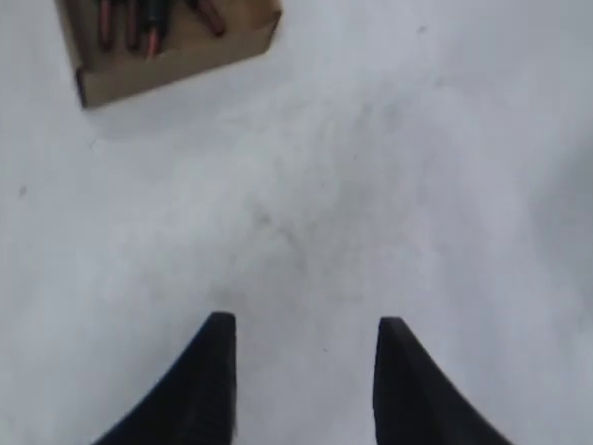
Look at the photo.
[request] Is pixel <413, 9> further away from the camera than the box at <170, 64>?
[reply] yes
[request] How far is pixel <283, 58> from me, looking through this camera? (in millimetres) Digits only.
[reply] 355
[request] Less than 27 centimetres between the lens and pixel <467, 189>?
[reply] no
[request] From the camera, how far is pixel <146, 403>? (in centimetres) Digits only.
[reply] 8.4
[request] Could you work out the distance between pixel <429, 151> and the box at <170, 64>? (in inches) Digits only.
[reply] 7.9
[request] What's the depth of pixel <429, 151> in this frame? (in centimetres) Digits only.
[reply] 37.9
